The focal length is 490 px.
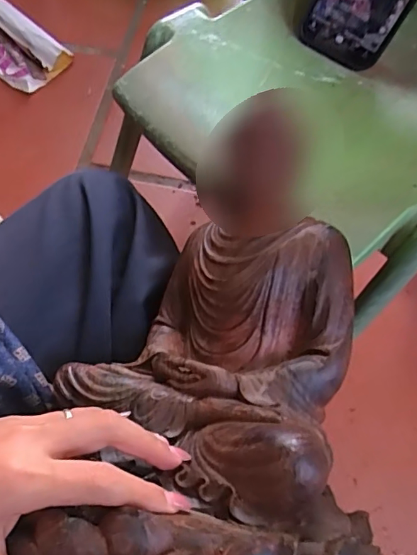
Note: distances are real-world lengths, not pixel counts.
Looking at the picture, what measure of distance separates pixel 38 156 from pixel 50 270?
46.4 centimetres

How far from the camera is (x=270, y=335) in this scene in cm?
32.4

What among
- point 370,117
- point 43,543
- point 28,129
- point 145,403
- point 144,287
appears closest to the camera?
point 43,543

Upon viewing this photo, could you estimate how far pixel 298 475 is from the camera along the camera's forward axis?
0.756ft

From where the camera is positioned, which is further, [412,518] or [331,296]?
[412,518]

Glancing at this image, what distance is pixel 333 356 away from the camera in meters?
0.309

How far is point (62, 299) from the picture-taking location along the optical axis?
37.1 centimetres

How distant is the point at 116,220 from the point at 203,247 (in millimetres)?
95

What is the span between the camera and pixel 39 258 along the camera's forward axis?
1.214 feet

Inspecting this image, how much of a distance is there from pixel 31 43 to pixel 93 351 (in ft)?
2.132

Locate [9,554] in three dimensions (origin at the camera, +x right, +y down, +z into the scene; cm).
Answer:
(-9.2, 12.9, 20.8)

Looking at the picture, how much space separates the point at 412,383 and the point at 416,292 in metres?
0.117

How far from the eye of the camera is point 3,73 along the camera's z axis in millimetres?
777

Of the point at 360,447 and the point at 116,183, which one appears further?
the point at 360,447

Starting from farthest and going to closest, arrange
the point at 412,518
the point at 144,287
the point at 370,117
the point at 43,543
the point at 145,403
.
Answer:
the point at 412,518 > the point at 370,117 > the point at 144,287 > the point at 145,403 > the point at 43,543

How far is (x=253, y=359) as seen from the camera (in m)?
0.323

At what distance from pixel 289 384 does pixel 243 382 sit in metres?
0.027

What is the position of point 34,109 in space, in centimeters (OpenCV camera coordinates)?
(-27.6, -26.4, 76.0)

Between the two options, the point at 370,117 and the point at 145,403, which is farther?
the point at 370,117

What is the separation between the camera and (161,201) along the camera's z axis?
0.719 metres

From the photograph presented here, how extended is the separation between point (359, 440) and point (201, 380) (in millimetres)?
344

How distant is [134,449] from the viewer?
242 mm

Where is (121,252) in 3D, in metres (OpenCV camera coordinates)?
(-0.074, -0.020, 0.407)
